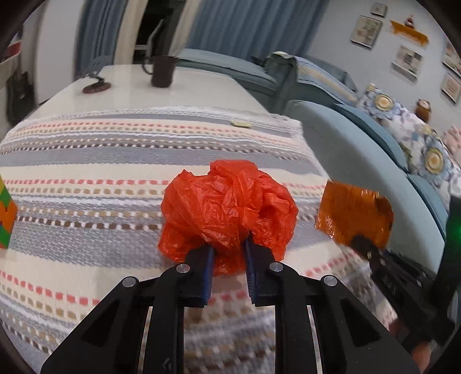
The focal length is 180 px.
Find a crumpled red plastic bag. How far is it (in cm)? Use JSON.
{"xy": [228, 210], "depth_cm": 11.0}
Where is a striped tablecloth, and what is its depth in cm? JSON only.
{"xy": [86, 161], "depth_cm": 16.5}
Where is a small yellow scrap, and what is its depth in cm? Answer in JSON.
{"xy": [241, 123], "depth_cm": 33.8}
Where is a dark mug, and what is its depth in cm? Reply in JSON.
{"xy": [163, 70], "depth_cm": 38.4}
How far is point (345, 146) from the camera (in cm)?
64.1
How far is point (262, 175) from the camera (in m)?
0.14
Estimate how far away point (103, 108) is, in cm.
26.5
